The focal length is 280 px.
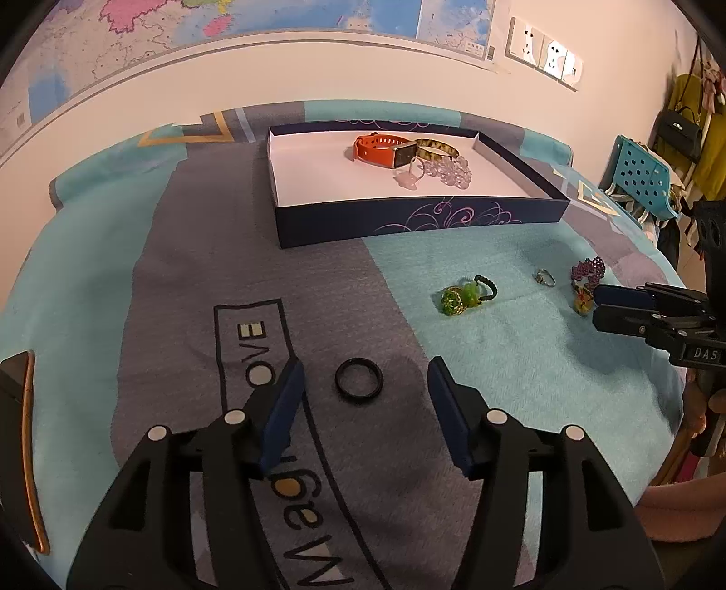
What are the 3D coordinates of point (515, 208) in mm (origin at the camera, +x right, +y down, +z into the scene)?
(135, -76, 215)

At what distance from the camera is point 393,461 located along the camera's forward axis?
102 mm

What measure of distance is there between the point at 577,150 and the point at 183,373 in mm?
874

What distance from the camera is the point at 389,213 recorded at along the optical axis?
182 millimetres

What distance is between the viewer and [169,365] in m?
0.115

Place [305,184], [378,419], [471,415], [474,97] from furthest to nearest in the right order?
[474,97], [305,184], [378,419], [471,415]

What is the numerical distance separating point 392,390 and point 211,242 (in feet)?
0.508

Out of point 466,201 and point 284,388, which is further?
point 466,201

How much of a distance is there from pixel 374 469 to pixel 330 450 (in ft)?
0.066

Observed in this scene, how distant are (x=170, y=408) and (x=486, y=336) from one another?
17.3 centimetres

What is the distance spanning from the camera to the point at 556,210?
237mm

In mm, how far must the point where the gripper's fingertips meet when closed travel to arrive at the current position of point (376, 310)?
35

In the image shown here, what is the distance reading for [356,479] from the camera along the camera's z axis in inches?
3.76

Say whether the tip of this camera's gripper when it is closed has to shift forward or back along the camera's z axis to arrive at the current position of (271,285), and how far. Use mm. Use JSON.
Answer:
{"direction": "forward", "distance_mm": 27}

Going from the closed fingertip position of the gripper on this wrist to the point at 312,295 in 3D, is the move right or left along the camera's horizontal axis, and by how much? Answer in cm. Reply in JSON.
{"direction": "left", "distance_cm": 2.9}

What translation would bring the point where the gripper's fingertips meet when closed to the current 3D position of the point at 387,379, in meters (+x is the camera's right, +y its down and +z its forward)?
(0.011, 0.006, -0.002)

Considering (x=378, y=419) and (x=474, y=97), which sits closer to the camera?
(x=378, y=419)

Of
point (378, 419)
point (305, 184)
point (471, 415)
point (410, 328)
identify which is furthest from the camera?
point (305, 184)

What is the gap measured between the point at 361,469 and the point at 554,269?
0.212m

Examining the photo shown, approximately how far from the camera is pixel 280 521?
0.079 m

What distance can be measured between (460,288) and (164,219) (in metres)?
0.240

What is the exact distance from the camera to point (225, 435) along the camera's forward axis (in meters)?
0.064

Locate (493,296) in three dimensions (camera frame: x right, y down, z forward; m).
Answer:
(0.082, 0.002, 0.165)

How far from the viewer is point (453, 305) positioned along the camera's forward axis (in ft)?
0.503

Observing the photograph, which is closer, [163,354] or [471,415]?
[471,415]

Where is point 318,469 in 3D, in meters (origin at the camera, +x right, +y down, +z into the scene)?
(-0.019, 0.072, 0.097)

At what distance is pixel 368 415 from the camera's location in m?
0.115
